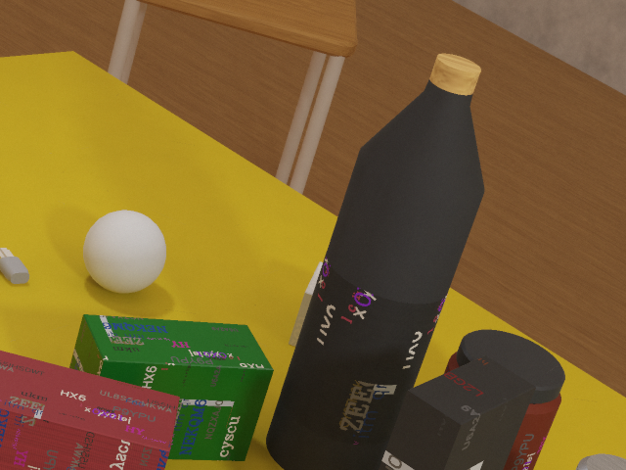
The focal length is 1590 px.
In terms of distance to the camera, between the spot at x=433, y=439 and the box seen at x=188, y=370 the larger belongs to the box seen at x=188, y=370.
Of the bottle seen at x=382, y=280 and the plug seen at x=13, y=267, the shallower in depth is the bottle.
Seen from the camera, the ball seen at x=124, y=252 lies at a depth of 1244 millimetres.
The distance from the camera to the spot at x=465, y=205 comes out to 1035 millimetres.
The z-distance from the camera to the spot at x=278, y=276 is 1394 millimetres.
